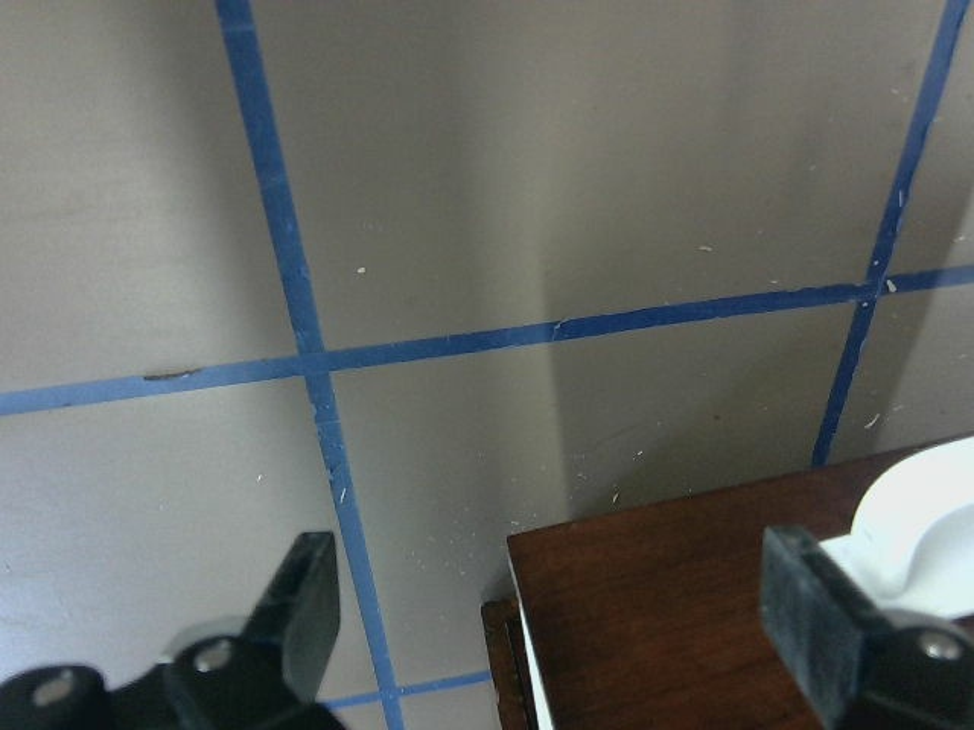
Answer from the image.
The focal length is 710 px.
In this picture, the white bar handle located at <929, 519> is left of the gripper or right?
right
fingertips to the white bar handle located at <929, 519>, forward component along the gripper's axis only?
~4.4 centimetres
